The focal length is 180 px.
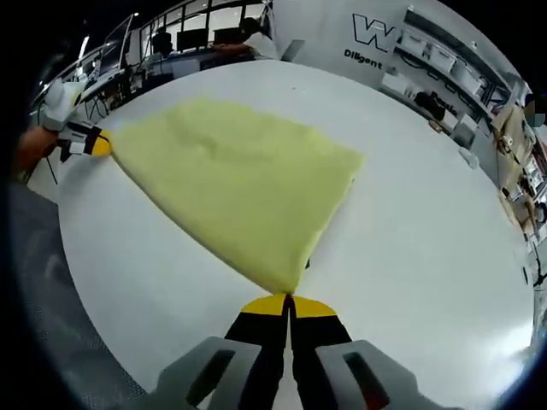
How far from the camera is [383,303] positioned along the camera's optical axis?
0.126m

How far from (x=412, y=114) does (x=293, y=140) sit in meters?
0.781

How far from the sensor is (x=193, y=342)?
0.093 metres

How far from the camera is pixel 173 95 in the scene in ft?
1.114

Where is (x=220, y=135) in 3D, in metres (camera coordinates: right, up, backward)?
(-0.084, 0.106, -0.214)

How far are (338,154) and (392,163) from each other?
0.111 m

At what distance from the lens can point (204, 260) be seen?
131mm

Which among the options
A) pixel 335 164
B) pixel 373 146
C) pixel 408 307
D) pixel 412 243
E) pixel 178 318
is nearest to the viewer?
pixel 178 318

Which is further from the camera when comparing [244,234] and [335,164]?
[335,164]

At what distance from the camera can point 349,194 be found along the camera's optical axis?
0.635 feet

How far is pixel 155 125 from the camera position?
0.223 m

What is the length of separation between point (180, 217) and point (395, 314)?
0.705 ft

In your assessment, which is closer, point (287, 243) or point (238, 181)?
point (287, 243)

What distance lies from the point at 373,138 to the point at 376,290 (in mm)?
281

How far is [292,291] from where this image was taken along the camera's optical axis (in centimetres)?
12.5

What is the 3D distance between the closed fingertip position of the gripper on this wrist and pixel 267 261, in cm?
3.1

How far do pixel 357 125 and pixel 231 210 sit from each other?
307mm

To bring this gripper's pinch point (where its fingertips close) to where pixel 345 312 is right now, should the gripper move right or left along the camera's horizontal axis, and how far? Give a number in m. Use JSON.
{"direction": "right", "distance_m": 0.037}

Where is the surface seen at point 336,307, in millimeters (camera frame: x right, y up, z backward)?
(41, -72, -123)

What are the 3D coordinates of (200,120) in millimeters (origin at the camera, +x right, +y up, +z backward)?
(-132, 148, -235)

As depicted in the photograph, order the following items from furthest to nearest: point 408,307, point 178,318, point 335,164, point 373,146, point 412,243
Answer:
1. point 373,146
2. point 335,164
3. point 412,243
4. point 408,307
5. point 178,318

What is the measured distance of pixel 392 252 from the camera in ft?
0.516

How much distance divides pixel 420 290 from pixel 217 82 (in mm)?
638

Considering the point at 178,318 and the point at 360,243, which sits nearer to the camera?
the point at 178,318

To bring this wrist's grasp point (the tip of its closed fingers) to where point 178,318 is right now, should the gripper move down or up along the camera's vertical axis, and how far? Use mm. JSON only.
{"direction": "down", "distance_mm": 21}

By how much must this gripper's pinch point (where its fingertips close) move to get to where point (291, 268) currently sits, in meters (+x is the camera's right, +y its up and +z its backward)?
(-0.005, 0.014, -0.007)

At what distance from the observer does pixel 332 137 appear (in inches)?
10.34
